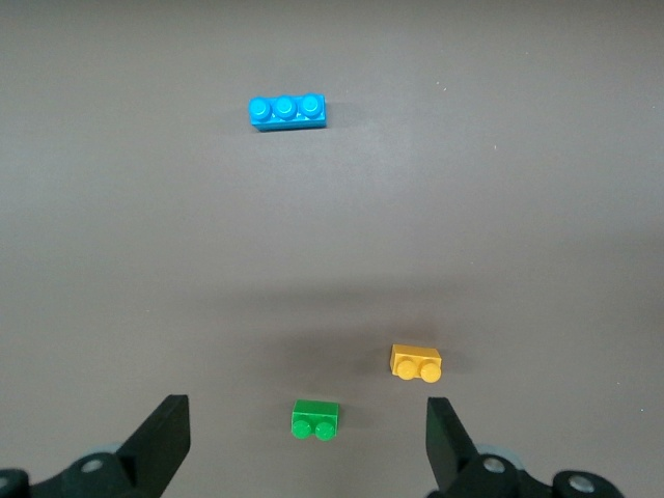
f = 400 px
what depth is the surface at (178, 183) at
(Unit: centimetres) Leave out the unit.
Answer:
54.7
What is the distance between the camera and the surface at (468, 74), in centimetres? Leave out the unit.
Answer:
51.9
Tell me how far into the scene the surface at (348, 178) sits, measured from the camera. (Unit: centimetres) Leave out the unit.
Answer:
54.1
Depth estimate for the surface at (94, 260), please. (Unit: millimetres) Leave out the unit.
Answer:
564
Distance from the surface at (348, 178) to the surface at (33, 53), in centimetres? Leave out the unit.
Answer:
44.7
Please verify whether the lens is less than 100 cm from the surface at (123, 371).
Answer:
Yes.
